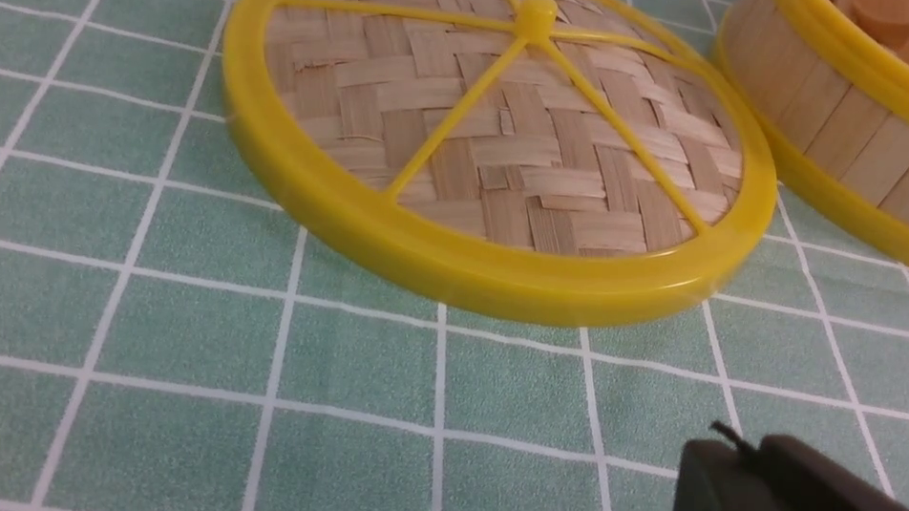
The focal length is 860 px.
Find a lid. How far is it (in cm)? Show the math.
Pixel: (491, 132)
Opposite edges: (225, 42), (764, 227)
Size in the image = √((764 − 225)² + (227 − 42)²) = 570 px
True size ≈ 20.3 cm
Distance = focal length × true size ÷ size in the image = 860 × 20.3 ÷ 570 = 30.6 cm
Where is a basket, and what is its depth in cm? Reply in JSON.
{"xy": [894, 153], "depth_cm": 33.0}
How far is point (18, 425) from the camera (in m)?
0.207
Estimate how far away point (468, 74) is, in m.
0.302
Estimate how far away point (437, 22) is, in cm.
32.0
